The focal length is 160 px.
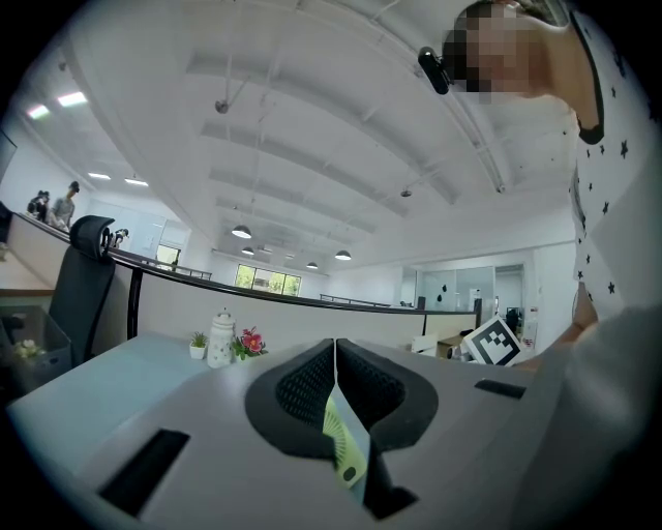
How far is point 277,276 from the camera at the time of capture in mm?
5434

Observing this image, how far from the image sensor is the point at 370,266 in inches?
208.13

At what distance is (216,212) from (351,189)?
4.525m

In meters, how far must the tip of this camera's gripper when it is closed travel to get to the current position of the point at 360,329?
0.809

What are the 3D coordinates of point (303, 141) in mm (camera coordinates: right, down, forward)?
(-521, -2312, 2500)

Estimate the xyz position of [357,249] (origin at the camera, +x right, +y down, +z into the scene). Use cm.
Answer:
(103.2, -50.2, 603.6)

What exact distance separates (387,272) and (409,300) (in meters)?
1.269

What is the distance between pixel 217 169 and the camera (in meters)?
3.062

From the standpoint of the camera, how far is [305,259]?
6.382m

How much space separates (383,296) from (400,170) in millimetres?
3524

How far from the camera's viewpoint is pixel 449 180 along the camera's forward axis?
8.322ft

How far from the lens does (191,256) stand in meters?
3.860

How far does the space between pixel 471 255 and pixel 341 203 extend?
3.468 meters

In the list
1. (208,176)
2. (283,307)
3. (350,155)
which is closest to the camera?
(283,307)

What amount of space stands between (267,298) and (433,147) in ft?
10.612

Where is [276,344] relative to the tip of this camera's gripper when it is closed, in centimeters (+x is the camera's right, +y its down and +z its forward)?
(-24.8, 30.8, 51.4)

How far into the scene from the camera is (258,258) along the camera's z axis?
5.554 meters

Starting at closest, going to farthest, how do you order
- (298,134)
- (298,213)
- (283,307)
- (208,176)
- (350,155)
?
(283,307)
(298,134)
(350,155)
(208,176)
(298,213)

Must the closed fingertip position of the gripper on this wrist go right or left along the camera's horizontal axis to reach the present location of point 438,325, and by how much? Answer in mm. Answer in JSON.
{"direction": "right", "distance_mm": 961}

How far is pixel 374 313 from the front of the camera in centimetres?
89.6

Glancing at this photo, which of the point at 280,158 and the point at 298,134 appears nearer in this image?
the point at 298,134

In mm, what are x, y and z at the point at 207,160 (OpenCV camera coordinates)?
(-2917, -2407, 2705)

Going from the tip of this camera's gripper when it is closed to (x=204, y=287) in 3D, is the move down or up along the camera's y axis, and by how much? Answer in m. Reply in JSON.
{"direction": "down", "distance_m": 0.046}

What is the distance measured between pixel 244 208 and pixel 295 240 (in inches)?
90.52

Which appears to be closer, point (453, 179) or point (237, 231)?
point (453, 179)

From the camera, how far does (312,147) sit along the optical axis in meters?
2.634

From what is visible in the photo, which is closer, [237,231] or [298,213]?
[237,231]
